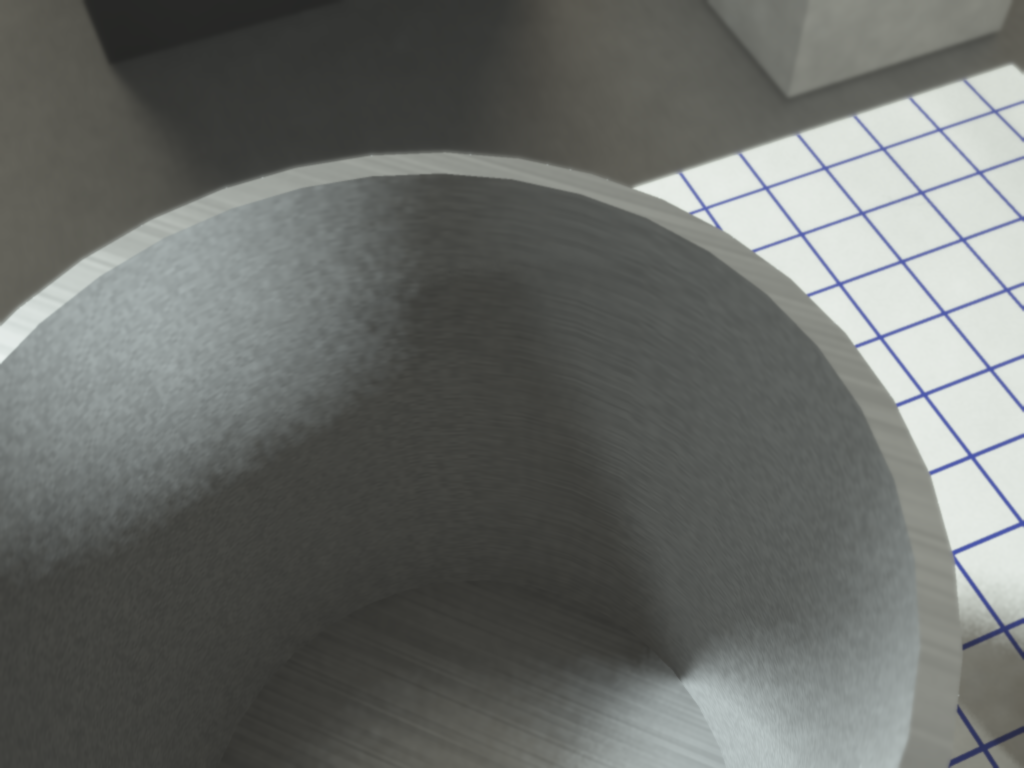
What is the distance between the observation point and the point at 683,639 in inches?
6.58

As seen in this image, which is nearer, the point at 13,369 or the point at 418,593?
the point at 13,369

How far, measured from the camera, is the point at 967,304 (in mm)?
225

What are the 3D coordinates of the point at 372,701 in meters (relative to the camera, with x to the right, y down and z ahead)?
(-0.022, 0.051, 0.178)

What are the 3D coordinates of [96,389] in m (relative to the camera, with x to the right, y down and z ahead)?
(-0.042, 0.001, 0.112)

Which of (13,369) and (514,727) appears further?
(514,727)

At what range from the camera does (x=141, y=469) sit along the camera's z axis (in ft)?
0.409

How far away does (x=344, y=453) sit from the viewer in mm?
149

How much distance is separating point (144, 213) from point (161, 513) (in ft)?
3.876

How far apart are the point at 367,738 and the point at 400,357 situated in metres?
0.071

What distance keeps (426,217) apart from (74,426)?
4.1cm

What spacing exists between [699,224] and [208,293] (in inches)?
1.99

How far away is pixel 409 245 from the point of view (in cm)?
11.9

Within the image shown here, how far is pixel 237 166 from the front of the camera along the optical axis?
1274 millimetres

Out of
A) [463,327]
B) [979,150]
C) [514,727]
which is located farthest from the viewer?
[979,150]

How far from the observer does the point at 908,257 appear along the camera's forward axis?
232mm

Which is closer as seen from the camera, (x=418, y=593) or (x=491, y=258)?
(x=491, y=258)

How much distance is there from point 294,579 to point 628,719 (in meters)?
0.057

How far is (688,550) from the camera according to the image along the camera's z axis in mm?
147

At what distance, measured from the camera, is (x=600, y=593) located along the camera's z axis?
179 millimetres

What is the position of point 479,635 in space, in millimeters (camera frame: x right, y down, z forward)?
(-5, 42, 184)

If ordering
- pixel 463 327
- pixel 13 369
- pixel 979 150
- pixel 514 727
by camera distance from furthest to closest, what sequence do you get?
1. pixel 979 150
2. pixel 514 727
3. pixel 463 327
4. pixel 13 369

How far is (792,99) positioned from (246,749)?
1258 millimetres
